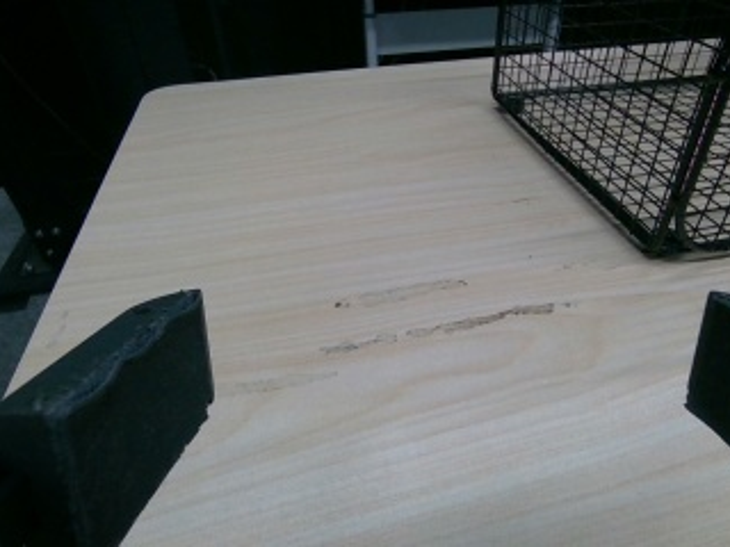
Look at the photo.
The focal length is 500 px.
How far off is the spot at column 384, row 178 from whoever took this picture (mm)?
292 millimeters.
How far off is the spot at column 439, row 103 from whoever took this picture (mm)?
381 millimeters.
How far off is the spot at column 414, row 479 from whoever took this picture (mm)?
147 millimeters.
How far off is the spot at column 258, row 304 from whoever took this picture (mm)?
213 millimeters.
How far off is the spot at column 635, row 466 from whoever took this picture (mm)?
143 millimeters.
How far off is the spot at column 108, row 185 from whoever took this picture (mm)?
307 millimeters.
